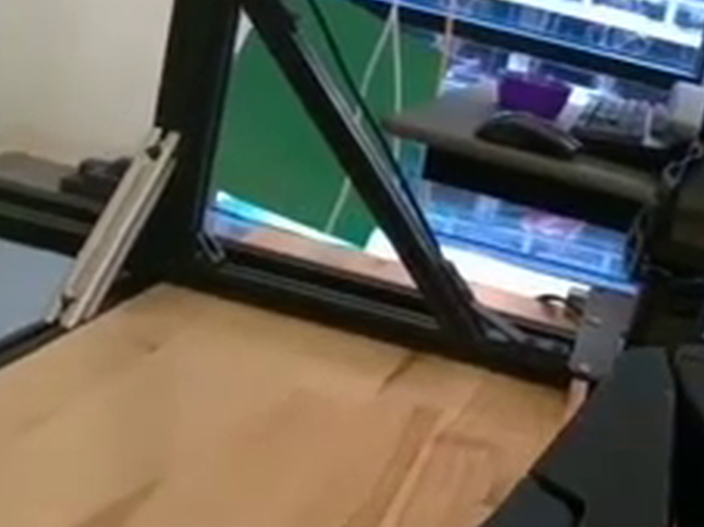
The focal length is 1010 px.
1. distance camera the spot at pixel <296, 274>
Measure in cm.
78.2
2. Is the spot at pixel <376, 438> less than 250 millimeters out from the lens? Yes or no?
No.
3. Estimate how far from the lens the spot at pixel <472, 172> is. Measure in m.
1.188
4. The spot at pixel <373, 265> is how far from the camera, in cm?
82.6
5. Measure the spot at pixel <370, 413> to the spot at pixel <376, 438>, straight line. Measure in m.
0.032
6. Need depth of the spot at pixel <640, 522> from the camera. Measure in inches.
2.5
